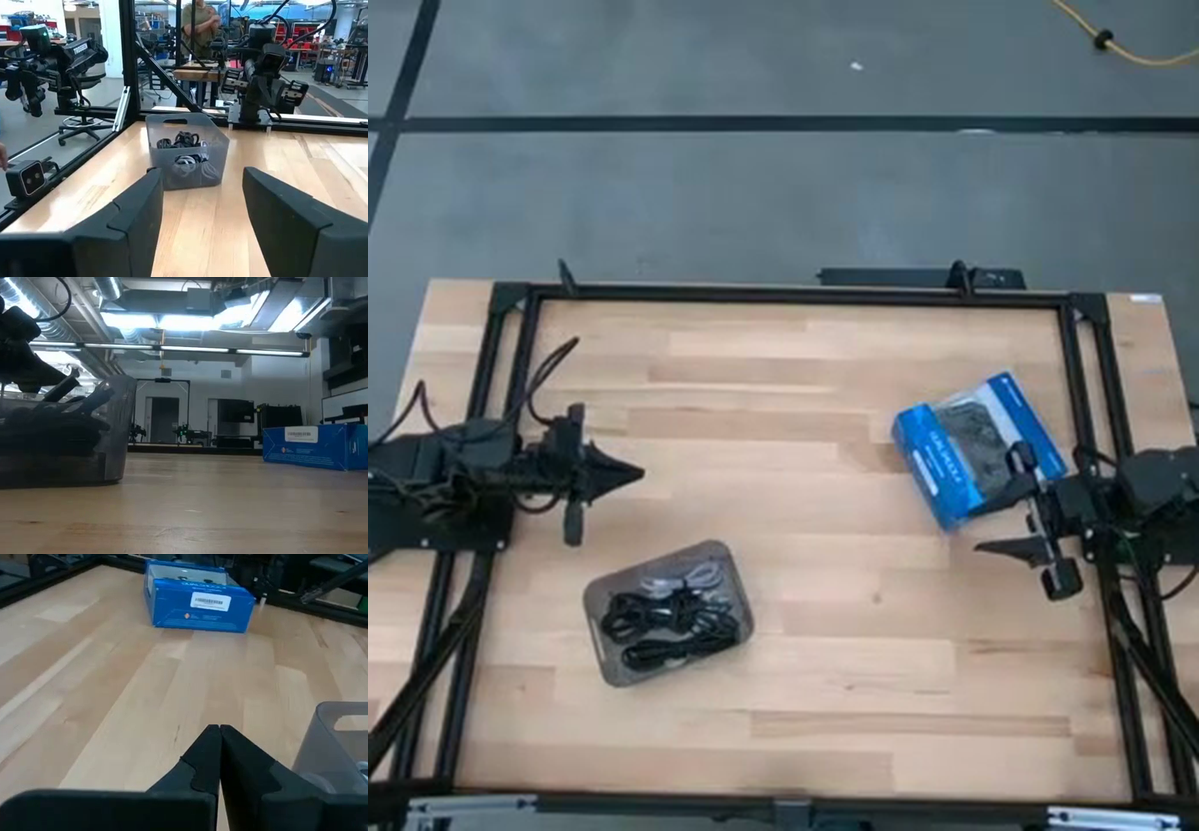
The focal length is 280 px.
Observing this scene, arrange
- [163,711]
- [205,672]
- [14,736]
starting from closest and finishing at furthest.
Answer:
1. [14,736]
2. [163,711]
3. [205,672]

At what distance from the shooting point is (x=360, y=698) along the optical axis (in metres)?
0.40

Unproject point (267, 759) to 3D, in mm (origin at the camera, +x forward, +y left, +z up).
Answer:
(73, -22, -18)

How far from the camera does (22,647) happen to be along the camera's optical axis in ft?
1.18

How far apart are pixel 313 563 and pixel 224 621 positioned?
66.9cm

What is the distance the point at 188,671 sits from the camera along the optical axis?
1.245ft

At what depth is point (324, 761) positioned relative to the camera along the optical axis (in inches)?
7.98

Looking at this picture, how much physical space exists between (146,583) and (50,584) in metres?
0.18

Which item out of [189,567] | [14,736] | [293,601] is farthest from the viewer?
[293,601]

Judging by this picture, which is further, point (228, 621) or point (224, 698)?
point (228, 621)

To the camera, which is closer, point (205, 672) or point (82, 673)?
point (82, 673)

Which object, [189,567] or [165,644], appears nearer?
[165,644]

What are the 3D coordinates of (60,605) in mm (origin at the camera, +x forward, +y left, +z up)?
(478, 211, 149)

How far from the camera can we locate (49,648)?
36.6 cm

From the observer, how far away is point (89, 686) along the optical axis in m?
0.32

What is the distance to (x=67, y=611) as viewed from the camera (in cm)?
46.1

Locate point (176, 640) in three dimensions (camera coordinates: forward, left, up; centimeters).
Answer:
(44.6, 1.2, 8.3)

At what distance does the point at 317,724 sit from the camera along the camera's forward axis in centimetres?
20.8

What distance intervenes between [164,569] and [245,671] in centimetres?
28.0

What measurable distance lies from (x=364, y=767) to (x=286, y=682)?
0.18 meters

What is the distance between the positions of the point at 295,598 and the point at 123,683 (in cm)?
53.3

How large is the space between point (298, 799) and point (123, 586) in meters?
0.64

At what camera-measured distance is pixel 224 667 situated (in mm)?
404
